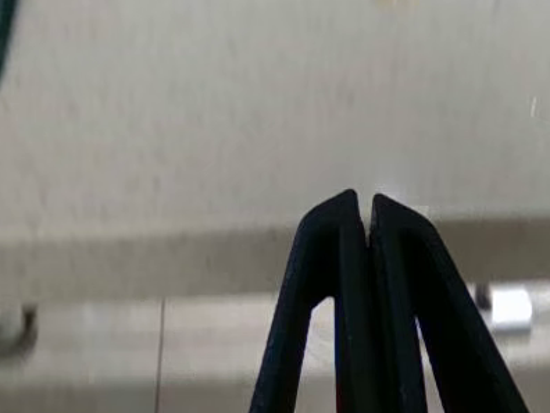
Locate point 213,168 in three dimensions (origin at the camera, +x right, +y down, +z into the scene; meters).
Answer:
(-0.021, -0.012, 0.314)

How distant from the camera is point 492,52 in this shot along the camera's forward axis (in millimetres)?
368

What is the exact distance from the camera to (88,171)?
1.021 feet

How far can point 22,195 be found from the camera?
302mm

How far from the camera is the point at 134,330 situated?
134.8 centimetres

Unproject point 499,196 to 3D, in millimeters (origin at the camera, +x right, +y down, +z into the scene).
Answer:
(76, -3, 304)

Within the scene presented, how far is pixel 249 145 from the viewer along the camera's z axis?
0.325 meters

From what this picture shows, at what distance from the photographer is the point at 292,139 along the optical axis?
0.326m

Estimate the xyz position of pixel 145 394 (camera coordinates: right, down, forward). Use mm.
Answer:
(-184, 270, 1283)

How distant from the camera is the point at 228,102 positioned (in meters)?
0.343

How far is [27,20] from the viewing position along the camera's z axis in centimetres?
38.2

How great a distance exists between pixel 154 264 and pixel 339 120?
0.294 feet

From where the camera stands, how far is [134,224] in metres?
0.293
